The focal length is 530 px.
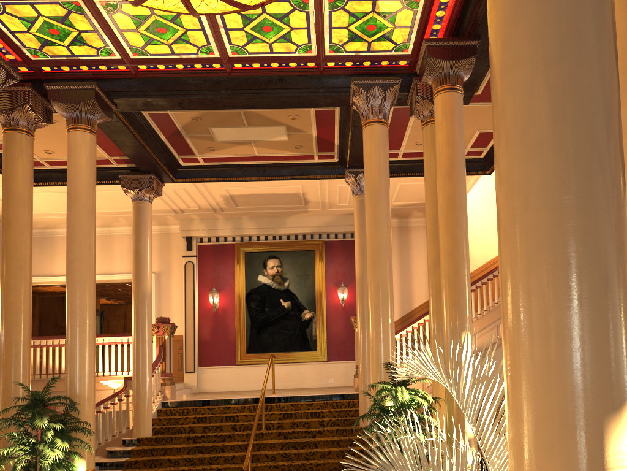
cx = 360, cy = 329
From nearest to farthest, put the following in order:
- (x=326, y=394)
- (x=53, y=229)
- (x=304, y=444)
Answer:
1. (x=304, y=444)
2. (x=326, y=394)
3. (x=53, y=229)

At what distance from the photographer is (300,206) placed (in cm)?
1395

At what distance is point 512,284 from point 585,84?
0.55 metres

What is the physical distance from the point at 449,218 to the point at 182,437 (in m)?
6.46

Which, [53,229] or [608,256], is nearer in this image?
[608,256]

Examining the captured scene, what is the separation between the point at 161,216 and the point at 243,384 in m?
5.07

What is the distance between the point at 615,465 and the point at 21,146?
8.07 meters

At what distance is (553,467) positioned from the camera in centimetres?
137

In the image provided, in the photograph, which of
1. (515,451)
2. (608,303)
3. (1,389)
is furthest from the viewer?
(1,389)

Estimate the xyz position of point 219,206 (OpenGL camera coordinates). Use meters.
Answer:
(-3.54, 3.17, -13.70)

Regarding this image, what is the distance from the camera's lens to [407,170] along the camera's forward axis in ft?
35.6

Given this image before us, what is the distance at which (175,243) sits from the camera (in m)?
15.3

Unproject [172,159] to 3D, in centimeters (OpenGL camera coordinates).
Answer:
(-352, 325, -1010)

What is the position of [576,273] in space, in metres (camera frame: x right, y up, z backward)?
(0.57, 0.15, -1.37)

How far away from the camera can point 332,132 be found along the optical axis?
9.37m

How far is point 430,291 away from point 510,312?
5.70 metres

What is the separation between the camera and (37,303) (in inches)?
677

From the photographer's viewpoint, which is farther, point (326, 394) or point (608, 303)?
point (326, 394)

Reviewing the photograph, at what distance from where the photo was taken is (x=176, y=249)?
15281 millimetres

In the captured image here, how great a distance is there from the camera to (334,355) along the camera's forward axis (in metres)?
15.0

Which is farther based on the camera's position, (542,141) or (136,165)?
(136,165)

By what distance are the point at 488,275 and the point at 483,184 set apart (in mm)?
5230

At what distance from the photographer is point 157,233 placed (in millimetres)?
15280
